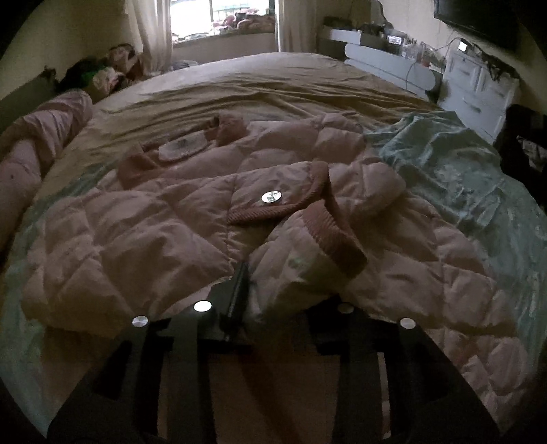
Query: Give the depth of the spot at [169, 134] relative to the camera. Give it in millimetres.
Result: 362
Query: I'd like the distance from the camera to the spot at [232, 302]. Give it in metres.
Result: 0.081
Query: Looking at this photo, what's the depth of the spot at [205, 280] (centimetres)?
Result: 13.4
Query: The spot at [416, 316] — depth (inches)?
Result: 5.0
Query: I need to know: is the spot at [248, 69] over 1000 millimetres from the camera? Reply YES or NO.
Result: NO
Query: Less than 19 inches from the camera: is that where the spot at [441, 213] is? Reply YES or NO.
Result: YES
